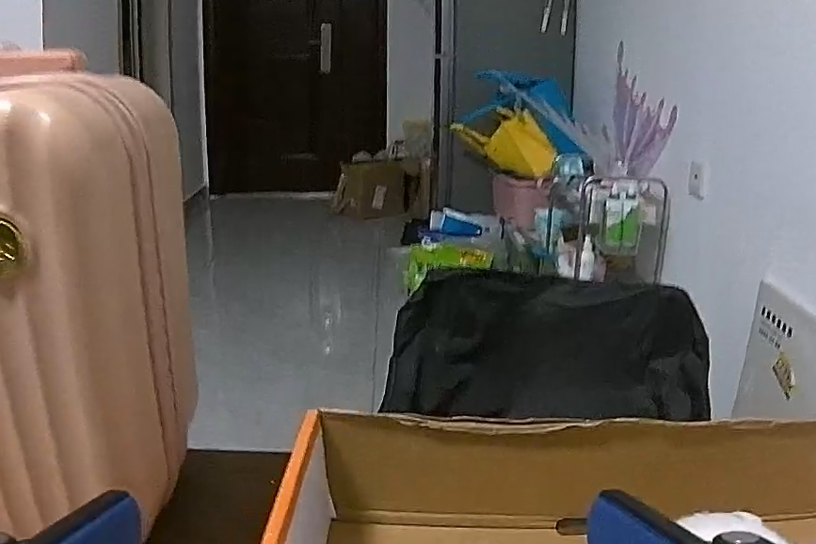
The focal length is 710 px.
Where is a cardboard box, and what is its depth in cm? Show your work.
Location: (372, 188)
Endpoints: (337, 189), (405, 189)
Size in the image = 405 - 337 = 68 px
Real size ≈ 39.0 cm
Depth = focal length * real size / size in the image = 710 * 39.0 / 68 = 407.2 cm
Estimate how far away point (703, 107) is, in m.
1.523
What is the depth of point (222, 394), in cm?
214.9
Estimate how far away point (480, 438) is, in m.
0.348
